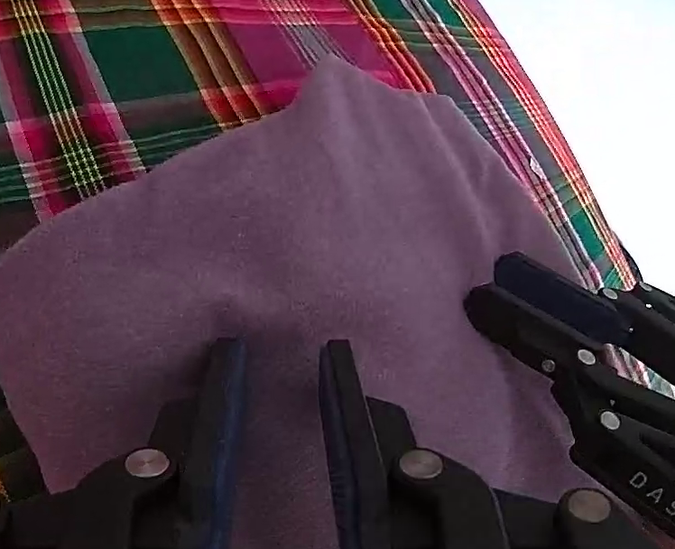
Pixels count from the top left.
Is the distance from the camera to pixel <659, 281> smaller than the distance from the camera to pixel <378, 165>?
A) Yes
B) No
B

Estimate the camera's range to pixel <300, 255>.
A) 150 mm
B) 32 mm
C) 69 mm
A

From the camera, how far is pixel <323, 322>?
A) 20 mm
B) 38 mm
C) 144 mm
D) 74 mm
C

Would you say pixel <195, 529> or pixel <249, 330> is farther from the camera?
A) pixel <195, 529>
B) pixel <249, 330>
B

